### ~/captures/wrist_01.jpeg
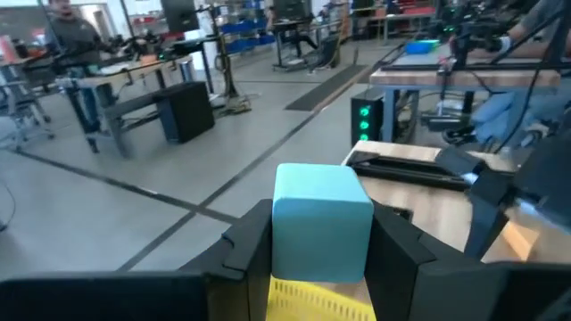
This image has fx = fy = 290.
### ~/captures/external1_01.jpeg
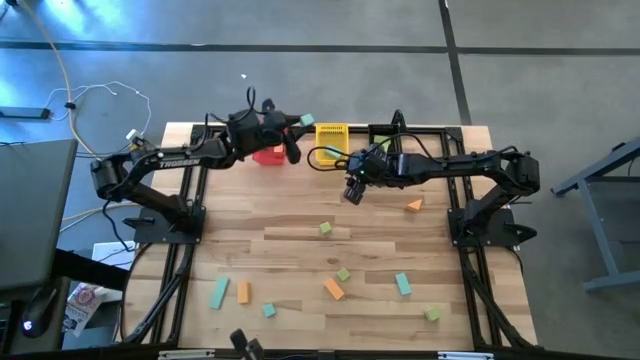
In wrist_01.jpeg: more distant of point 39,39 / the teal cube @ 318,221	point 39,39
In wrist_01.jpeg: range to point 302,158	2.68 metres
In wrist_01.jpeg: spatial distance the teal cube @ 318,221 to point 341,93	4.47 metres
